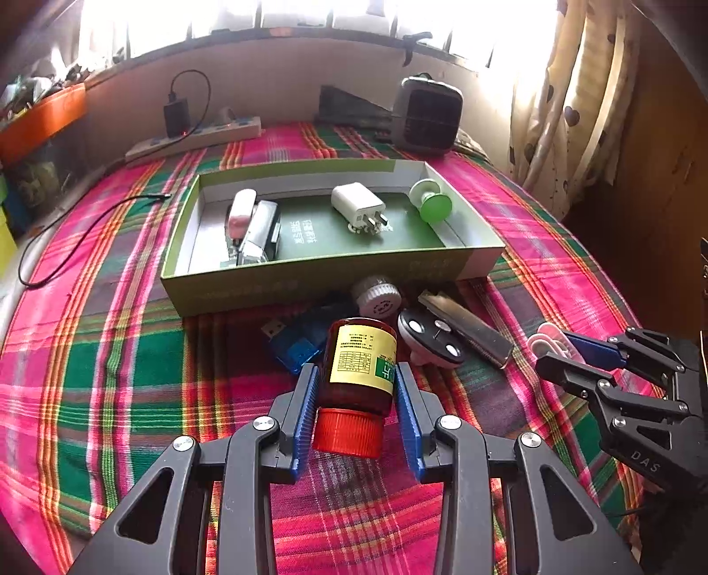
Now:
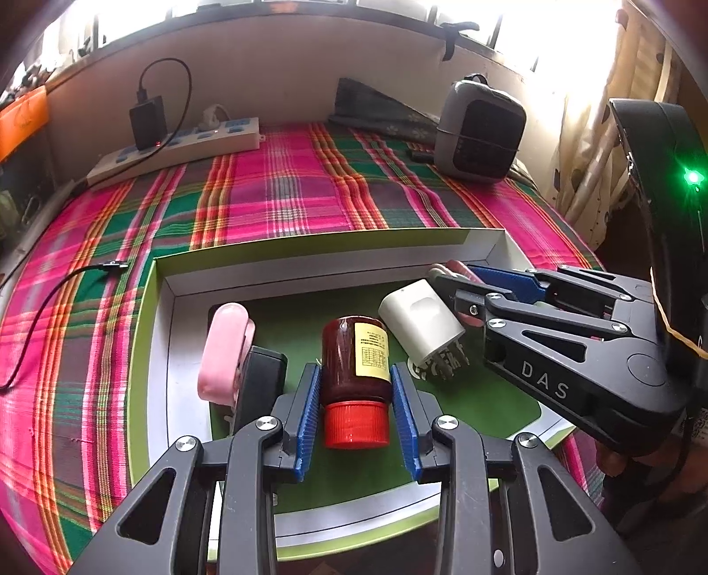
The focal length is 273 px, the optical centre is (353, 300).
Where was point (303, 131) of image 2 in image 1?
[294, 126]
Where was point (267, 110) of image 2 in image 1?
[267, 111]
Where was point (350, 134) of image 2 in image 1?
[330, 127]
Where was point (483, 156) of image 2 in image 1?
[428, 132]
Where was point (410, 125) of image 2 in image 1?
[378, 119]
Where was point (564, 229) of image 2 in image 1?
[508, 185]
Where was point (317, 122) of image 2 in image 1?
[306, 121]
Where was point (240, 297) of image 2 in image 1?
hidden
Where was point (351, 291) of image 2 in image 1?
[317, 197]
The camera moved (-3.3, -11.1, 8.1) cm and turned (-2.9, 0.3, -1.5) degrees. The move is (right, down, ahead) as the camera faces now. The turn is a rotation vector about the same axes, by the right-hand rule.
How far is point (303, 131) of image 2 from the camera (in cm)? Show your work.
In image 1: (294, 126)
Lens distortion: too large to triangulate
Estimated depth ≈ 34.2 cm
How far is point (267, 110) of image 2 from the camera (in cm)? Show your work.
In image 1: (267, 111)
Lens distortion: too large to triangulate
Estimated depth ≈ 33.5 cm
